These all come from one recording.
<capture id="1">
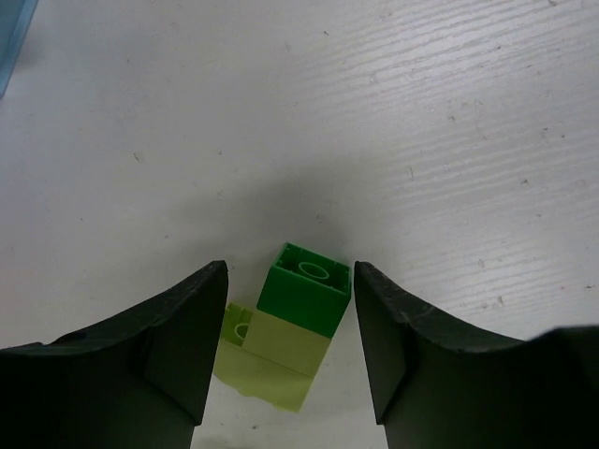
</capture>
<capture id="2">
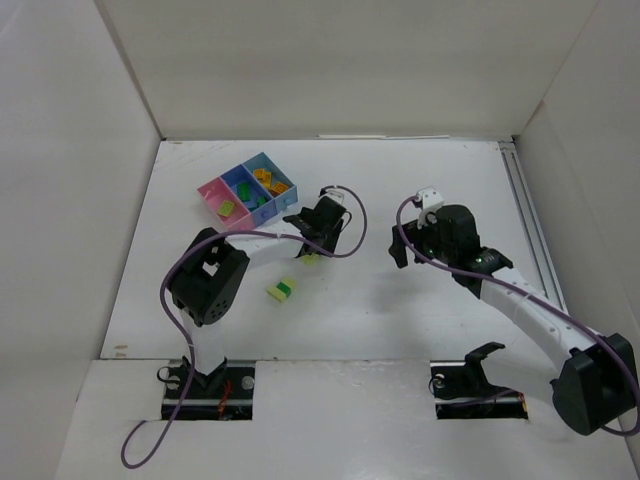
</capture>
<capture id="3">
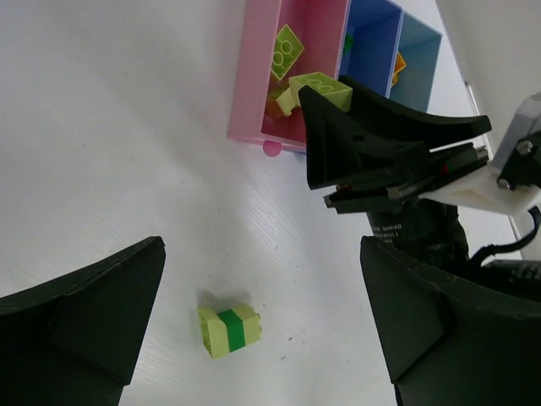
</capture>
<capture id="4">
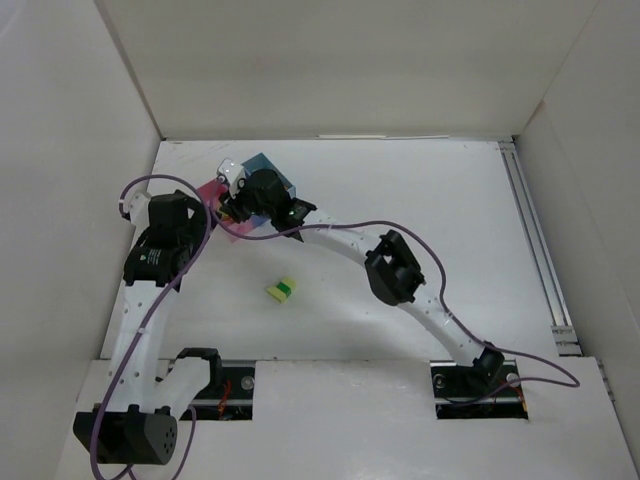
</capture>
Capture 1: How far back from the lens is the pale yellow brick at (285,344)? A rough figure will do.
14 cm
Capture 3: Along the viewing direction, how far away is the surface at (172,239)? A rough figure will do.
33 cm
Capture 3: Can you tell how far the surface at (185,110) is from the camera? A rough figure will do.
32 cm
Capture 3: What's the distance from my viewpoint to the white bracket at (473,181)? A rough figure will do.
17 cm
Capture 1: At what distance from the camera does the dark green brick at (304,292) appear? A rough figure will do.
13 cm
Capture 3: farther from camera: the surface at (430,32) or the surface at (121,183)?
The surface at (430,32)
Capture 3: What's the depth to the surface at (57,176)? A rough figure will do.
27 cm
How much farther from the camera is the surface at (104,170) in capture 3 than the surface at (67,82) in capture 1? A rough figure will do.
13 cm
